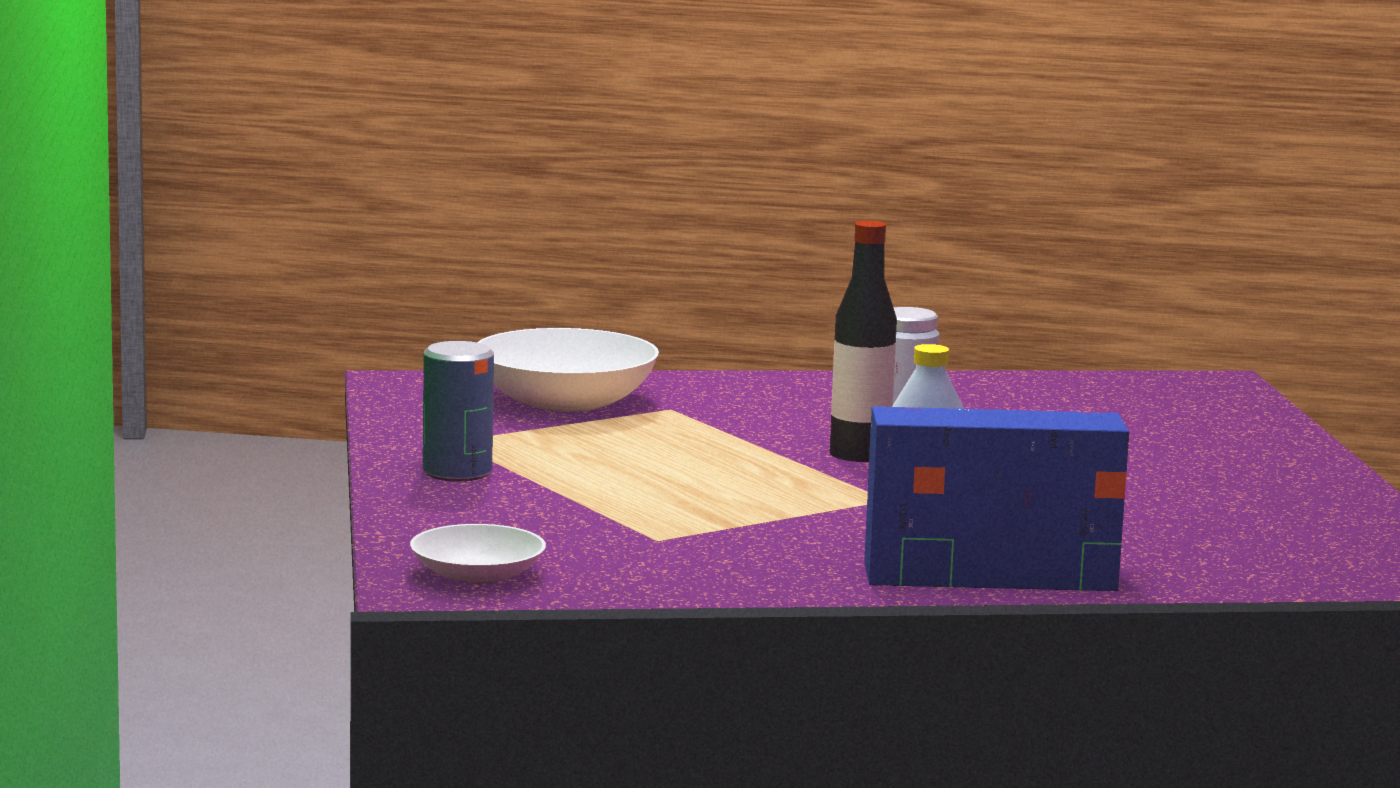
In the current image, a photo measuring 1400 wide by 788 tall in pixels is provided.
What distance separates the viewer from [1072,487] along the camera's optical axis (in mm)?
2554

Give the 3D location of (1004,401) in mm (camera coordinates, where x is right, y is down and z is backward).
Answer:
(322, 8, -3186)

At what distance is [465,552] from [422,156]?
3.358 metres

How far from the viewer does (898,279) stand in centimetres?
581.8

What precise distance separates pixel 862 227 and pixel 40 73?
34.29 inches

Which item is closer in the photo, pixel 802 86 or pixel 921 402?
pixel 921 402

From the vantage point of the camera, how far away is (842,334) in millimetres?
2922

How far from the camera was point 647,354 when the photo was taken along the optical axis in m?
3.148

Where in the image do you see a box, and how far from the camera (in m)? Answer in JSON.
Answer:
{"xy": [995, 498], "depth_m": 2.556}

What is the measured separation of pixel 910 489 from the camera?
2552 mm

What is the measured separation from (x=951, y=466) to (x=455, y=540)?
433mm

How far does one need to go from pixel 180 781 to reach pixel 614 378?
153.9 centimetres

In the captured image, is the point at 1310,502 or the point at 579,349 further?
the point at 579,349

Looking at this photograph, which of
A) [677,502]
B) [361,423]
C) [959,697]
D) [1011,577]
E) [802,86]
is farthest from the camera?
[802,86]

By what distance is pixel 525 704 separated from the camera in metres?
2.030

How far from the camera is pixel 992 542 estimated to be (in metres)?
2.566

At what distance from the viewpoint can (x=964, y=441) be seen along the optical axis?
100.09 inches

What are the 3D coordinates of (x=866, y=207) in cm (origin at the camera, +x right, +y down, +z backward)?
(32.0, -35.8, -579.1)
